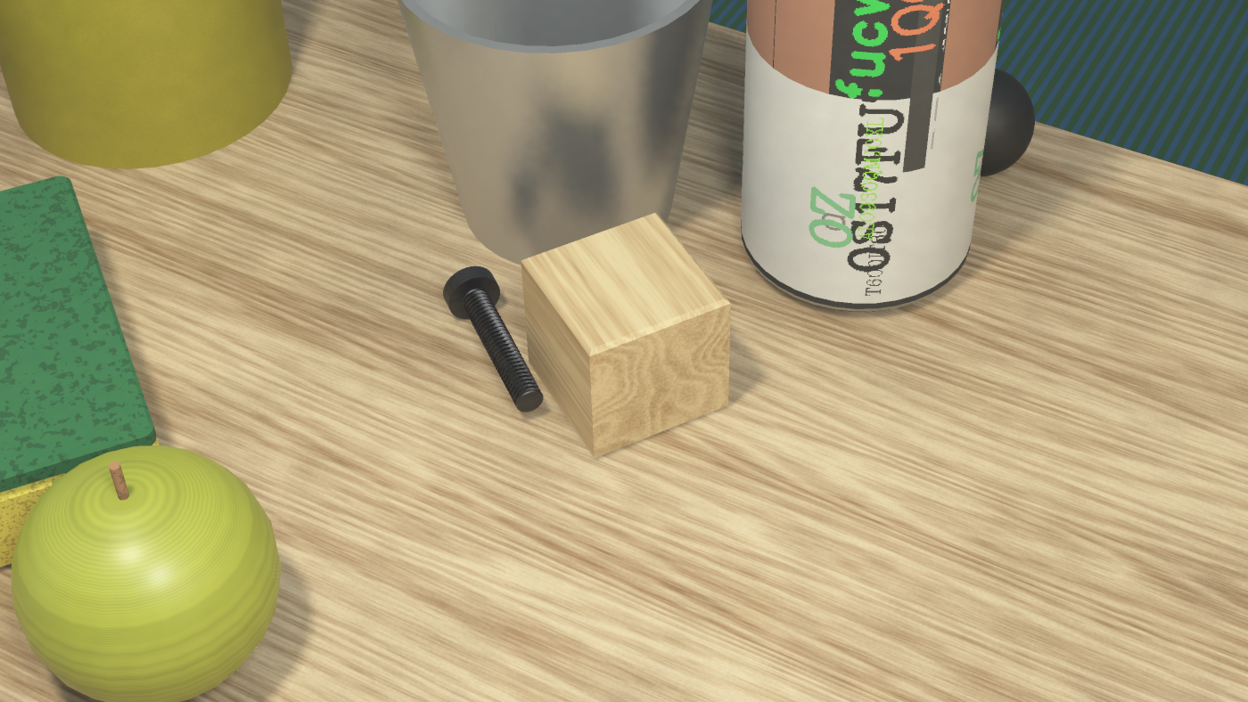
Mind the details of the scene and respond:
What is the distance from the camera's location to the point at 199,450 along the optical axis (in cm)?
51.9

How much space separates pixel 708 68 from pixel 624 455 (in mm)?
169

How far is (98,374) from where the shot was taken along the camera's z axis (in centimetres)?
49.4

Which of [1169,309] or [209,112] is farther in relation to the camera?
[209,112]

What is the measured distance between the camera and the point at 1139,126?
2.00 m

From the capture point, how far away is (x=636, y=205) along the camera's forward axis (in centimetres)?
55.3

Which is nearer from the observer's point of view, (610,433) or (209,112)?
(610,433)

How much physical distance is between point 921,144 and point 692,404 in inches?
3.53

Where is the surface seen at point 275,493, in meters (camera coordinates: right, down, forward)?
(-0.090, 0.037, 0.507)

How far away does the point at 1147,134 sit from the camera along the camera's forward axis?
6.534 feet

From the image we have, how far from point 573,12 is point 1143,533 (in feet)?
0.73

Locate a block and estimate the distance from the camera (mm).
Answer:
(627,333), 489 mm

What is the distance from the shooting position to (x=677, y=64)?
519 millimetres

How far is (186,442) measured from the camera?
0.52 metres

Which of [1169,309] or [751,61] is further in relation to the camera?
[1169,309]

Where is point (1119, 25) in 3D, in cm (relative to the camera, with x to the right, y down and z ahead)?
(53.6, -35.3, 212.5)

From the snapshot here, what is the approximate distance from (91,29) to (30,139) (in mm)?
63

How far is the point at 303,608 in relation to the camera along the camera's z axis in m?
0.48
